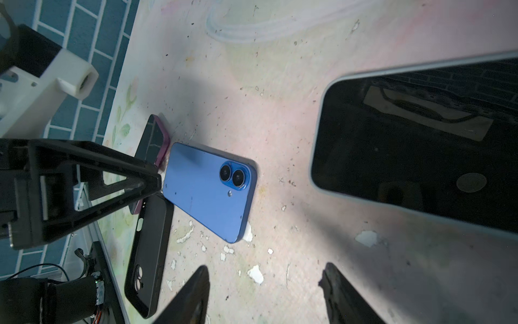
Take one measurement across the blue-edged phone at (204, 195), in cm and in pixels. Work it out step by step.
Real span ≈ 7.0 cm
Edges: (197, 220), (218, 155)
Span in pixels = √((218 − 197)² + (220 − 155)²) = 68 px
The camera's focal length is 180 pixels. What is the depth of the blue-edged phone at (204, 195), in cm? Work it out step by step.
Depth = focal length × real span ÷ span in pixels = 180 × 7.0 ÷ 68 = 18.5 cm
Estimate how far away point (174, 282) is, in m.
0.23
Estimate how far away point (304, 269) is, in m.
0.13
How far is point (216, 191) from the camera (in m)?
0.19
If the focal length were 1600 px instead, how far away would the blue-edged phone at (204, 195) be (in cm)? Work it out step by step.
Depth = focal length × real span ÷ span in pixels = 1600 × 7.0 ÷ 68 = 164.7 cm
